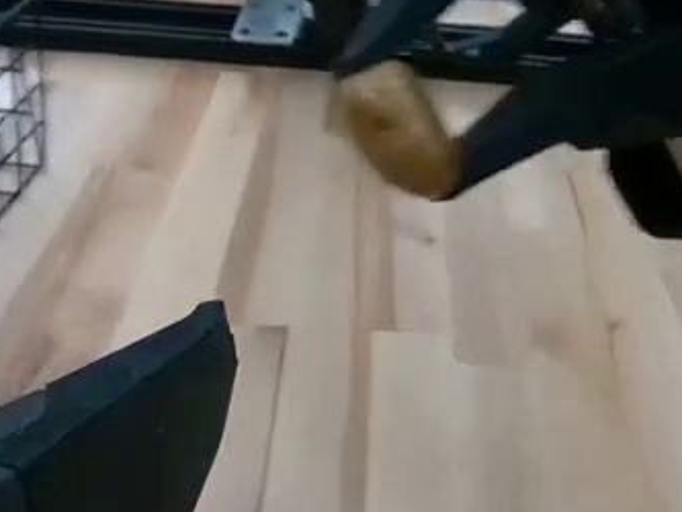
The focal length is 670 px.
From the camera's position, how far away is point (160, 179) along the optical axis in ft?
1.476

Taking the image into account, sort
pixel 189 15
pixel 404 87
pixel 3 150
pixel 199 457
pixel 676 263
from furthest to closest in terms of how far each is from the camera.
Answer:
pixel 189 15
pixel 3 150
pixel 676 263
pixel 404 87
pixel 199 457

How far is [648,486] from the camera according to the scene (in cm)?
29.6

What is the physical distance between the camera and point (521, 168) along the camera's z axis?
18.53 inches

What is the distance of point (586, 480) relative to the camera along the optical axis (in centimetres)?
29.9

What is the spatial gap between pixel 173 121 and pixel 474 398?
1.001 ft

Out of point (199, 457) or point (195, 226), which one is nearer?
point (199, 457)

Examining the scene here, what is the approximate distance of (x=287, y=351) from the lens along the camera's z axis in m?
0.349

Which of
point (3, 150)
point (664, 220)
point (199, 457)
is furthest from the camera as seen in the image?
point (3, 150)

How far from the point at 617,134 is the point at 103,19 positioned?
0.532 meters

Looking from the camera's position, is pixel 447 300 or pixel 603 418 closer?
pixel 603 418

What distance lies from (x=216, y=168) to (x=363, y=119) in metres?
0.337

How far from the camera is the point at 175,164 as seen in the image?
0.462 meters

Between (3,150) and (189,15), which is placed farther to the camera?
(189,15)

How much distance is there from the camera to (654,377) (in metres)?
0.339

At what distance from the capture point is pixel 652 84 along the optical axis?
0.494ft

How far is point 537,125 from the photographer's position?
0.148m

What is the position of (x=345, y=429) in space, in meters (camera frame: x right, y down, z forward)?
(0.003, 0.080, 0.317)

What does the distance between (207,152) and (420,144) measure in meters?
0.360

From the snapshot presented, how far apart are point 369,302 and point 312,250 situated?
0.171 ft

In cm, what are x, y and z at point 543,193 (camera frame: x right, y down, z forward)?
(14.2, -4.4, 44.9)

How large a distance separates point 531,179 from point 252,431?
0.264 m

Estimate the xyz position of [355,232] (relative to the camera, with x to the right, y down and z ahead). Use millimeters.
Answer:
(10, -15, 416)
